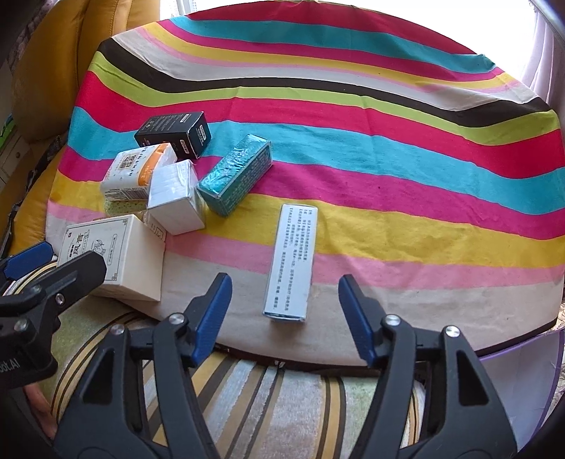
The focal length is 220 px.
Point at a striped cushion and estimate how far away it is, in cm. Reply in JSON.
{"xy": [282, 405], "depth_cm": 9.2}
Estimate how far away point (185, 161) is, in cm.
15.2
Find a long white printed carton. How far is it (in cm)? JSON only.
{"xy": [291, 259], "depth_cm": 12.4}
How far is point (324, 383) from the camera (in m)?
0.115
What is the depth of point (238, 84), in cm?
31.0
